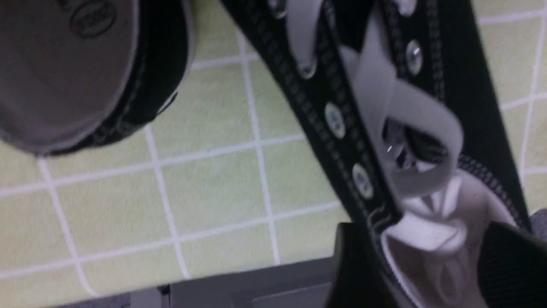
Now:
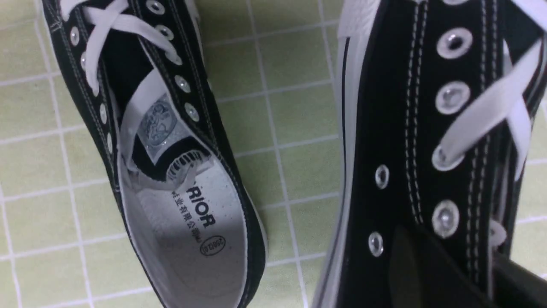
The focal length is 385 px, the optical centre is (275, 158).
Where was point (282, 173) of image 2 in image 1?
out of view
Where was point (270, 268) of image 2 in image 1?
[198, 73]
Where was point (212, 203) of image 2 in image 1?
out of view
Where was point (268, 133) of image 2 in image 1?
out of view
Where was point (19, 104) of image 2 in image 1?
out of view
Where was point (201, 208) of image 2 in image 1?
out of view
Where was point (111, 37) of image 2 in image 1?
out of view
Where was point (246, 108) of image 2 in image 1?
out of view
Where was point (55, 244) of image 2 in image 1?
out of view
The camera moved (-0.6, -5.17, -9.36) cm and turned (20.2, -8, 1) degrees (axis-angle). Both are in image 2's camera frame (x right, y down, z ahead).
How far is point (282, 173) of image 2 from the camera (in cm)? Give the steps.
Match in image 1: out of view, so can't triangulate
Estimated depth: about 27.0 cm
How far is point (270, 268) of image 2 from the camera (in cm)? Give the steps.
Match in image 1: (198, 73)
Lens distortion: small
Without the rotation = (198, 73) rotated by (-20.2, 8, -1) degrees = (254, 212)
Parallax in y = 212 - 268 = -56 px
Pixels from centre = 212 - 158 = 54 px
Depth = (focal length * move down - pixels from centre * move ahead) / parallax = (385 * (-5.17) - 54 * (-9.36)) / (-56) = (-1990.45 - (-505.44)) / (-56) = -1485.01 / (-56) = 26.5 cm
